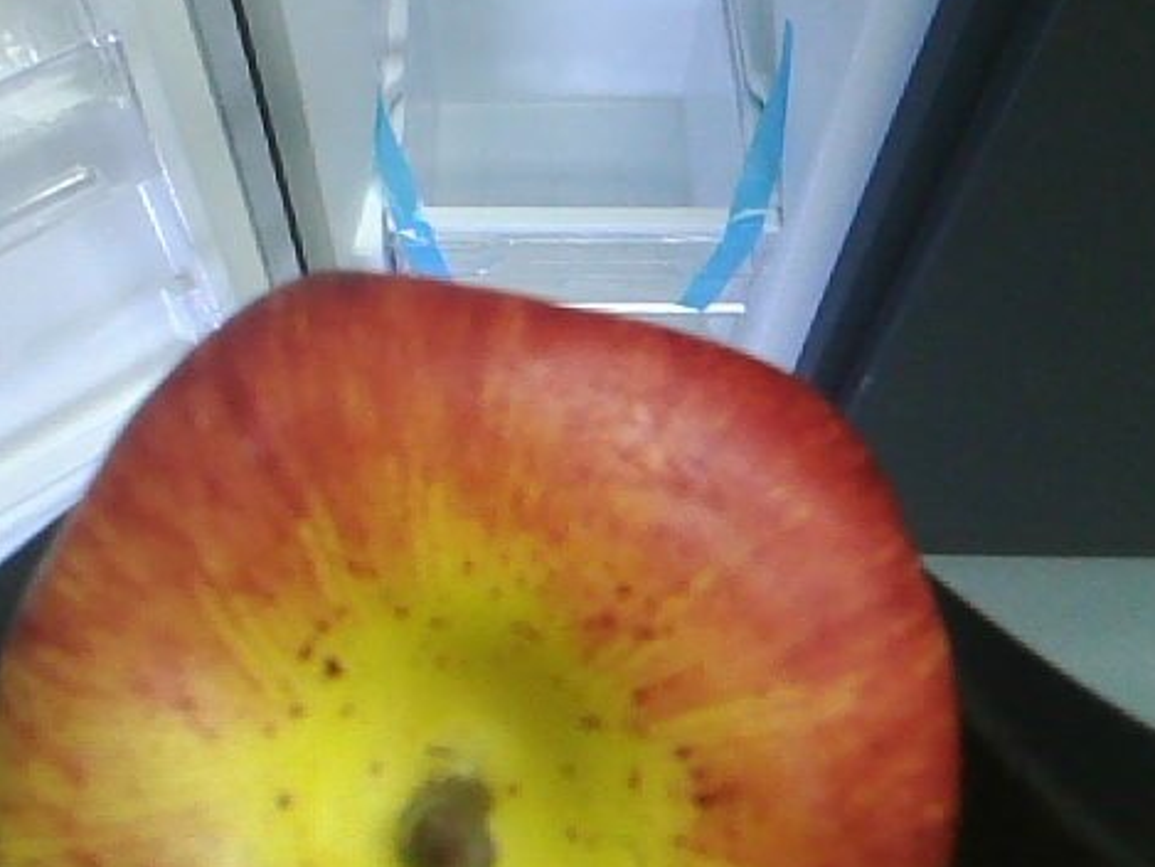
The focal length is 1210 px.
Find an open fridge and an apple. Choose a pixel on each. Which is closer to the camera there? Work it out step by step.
Open fridge: at (570, 30), depth ≈ 122.3 cm
Apple: at (474, 594), depth ≈ 7.8 cm
Compare the depths: 7.8 < 122.3
Closer to the camera: apple
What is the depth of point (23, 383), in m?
0.710
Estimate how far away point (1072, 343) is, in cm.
82.4
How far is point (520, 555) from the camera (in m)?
0.079
